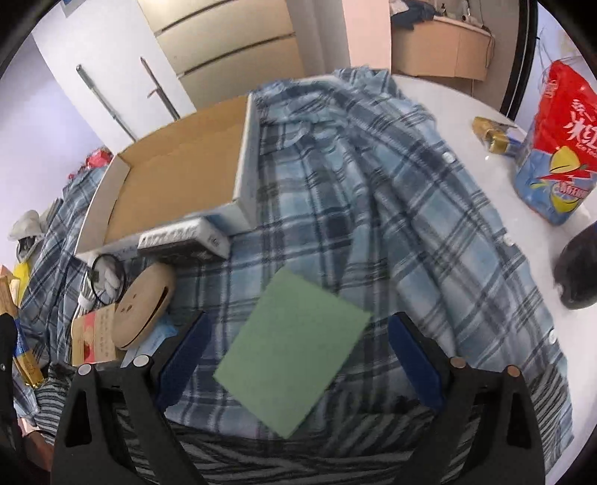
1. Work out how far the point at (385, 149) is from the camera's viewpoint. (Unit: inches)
Approximately 6.3 inches.
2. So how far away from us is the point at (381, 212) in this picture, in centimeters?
Maybe 15.3 centimeters.
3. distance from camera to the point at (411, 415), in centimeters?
Looks like 9.7 centimeters.
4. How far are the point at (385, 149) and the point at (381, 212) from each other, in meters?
0.053 meters or so.
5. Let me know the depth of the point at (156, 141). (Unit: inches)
About 10.2 inches.
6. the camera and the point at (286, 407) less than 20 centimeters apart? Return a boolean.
True
